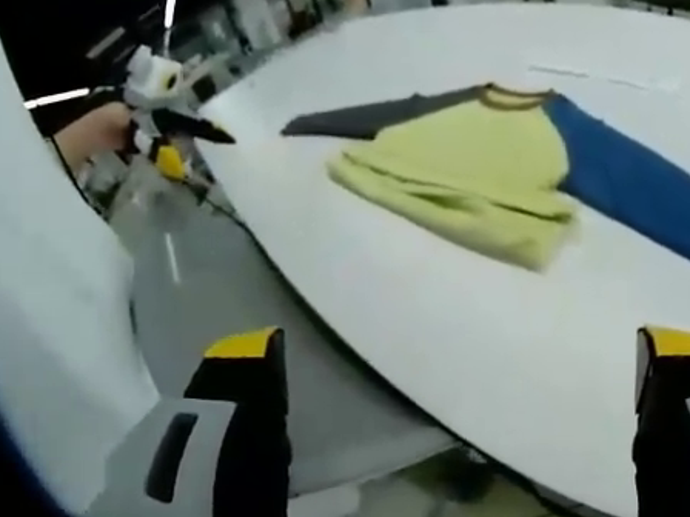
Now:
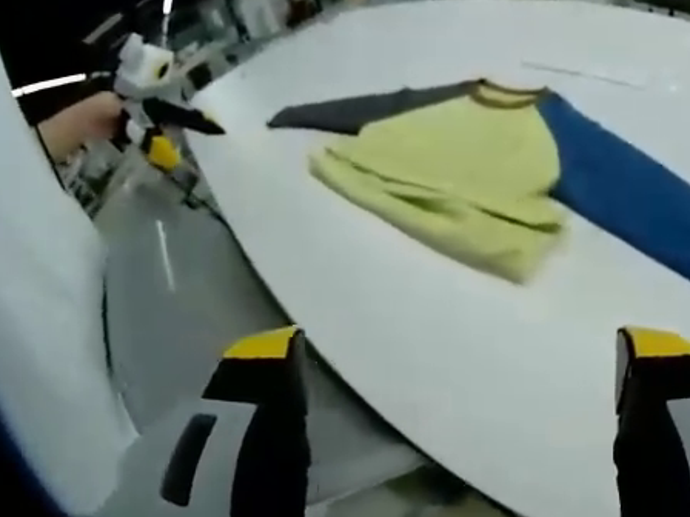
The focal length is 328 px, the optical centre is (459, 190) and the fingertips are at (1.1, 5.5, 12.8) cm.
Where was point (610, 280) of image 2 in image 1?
[620, 265]
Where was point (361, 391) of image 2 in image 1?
[389, 378]
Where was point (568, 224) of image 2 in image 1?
[578, 214]
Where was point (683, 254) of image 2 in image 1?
[687, 239]
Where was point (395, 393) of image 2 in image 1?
[422, 377]
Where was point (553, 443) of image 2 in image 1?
[573, 419]
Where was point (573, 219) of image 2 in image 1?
[582, 209]
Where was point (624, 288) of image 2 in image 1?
[634, 273]
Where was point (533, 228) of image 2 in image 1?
[546, 219]
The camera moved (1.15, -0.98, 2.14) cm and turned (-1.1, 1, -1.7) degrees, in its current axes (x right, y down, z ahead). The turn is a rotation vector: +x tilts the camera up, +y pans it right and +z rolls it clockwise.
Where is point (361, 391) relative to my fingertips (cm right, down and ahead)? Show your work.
Match in image 1: (389, 378)
Lens distortion: too large to triangulate
Estimated depth ≈ 22.0 cm
Right of the camera ≈ -8.0 cm
Down from the camera ≈ 16.3 cm
Offset = (right, down, depth) - fingertips = (-8.0, 16.3, 22.0) - (1.1, 5.5, 12.8) = (-9.1, 10.8, 9.2) cm
Between the fingers? no
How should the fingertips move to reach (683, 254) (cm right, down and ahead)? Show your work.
Match in image 1: (687, 239)
Lens distortion: too large to triangulate
Estimated depth ≈ 24.9 cm
Right of the camera ≈ 20.8 cm
Down from the camera ≈ 6.0 cm
Offset = (right, down, depth) - fingertips = (20.8, 6.0, 24.9) - (1.1, 5.5, 12.8) = (19.7, 0.5, 12.1) cm
Between the fingers? no
